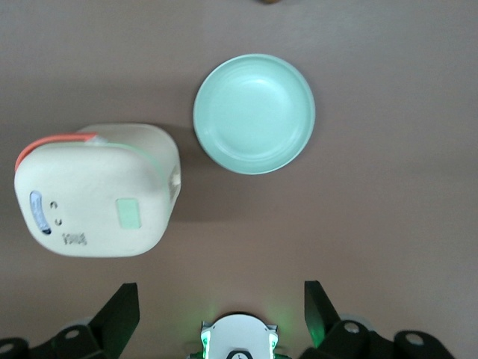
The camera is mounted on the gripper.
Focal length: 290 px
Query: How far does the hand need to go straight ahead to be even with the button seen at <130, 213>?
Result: About 21.1 centimetres
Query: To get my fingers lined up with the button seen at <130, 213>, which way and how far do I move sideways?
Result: 13.5 centimetres left
